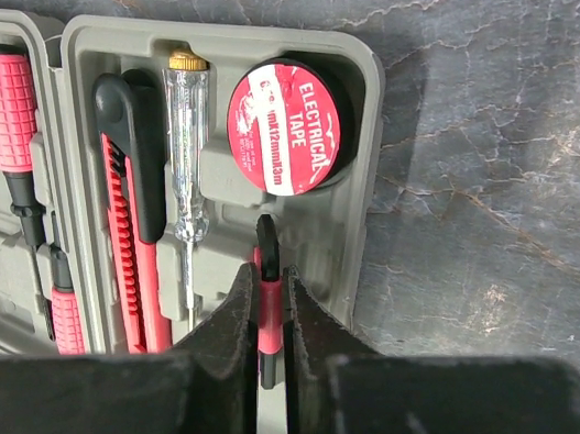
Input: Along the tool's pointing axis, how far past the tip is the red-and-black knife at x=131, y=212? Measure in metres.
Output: The approach depth from the fingertips to the red-and-black knife at x=131, y=212 is about 0.04 m.
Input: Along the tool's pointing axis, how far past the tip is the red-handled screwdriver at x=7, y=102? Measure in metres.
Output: The approach depth from the fingertips to the red-handled screwdriver at x=7, y=102 is about 0.08 m.
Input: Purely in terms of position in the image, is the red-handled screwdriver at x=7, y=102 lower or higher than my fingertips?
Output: The red-handled screwdriver at x=7, y=102 is higher in the image.
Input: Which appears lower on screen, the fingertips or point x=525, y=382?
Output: In the image, point x=525, y=382 appears lower than the fingertips.
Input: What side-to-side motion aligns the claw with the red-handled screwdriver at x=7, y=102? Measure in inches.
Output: The sideways correction needed to align the end effector with the red-handled screwdriver at x=7, y=102 is 4 in to the left.
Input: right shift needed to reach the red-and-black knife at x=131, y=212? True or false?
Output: False.
